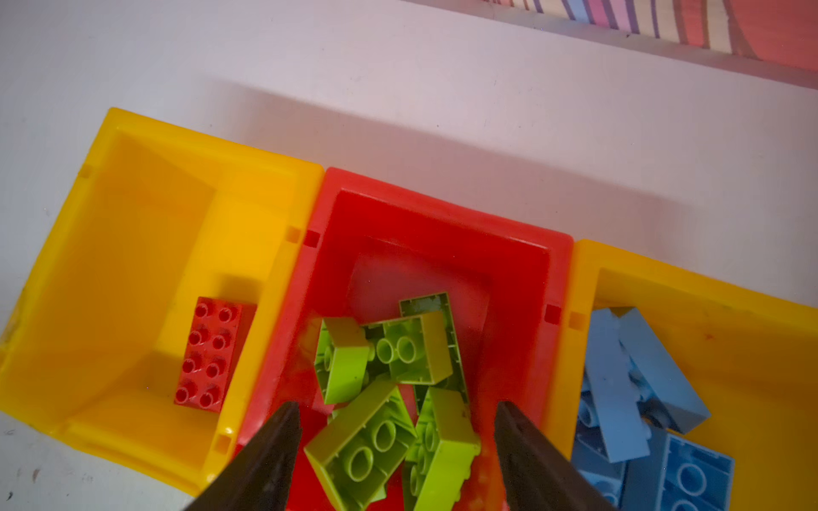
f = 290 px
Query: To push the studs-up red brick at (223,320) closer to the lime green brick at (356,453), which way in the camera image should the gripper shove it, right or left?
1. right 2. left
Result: 1.
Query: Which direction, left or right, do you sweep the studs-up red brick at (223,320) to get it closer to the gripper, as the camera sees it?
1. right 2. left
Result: 1.
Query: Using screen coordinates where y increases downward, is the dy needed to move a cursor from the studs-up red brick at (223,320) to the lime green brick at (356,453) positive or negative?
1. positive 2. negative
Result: 1.
